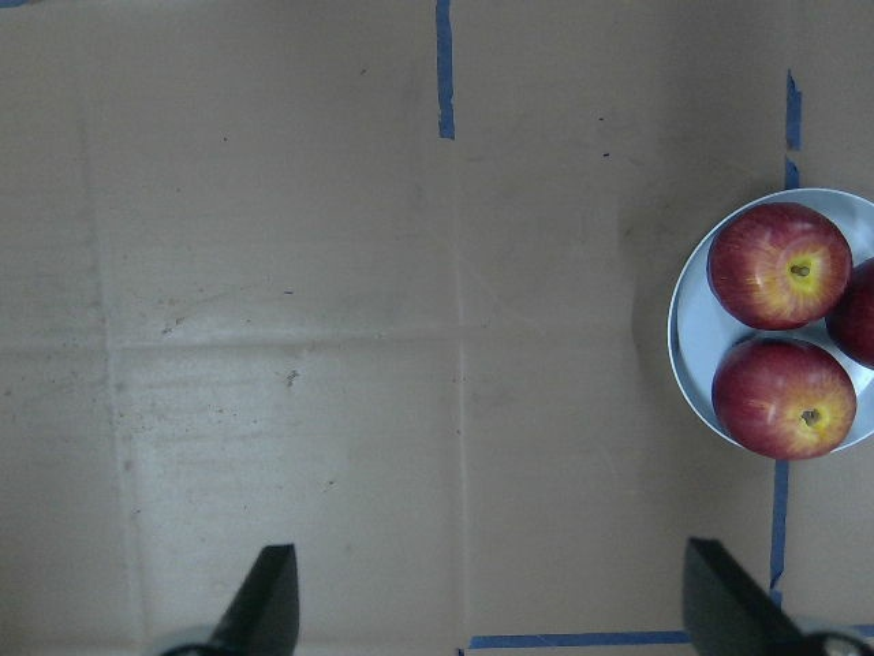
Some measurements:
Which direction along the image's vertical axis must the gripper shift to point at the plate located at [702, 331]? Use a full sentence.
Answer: In the wrist camera image, pointing straight at the plate requires the gripper to move up.
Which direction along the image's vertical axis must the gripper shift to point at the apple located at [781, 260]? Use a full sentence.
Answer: In the wrist camera image, pointing straight at the apple located at [781, 260] requires the gripper to move up.
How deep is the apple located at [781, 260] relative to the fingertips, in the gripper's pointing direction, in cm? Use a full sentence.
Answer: Counting only the direction the gripper points, the apple located at [781, 260] is ahead of the jaw tips by 22.2 cm.
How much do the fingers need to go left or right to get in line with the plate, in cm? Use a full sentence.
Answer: The lateral offset of the plate from the gripper fingertips is 16.7 cm to the right.
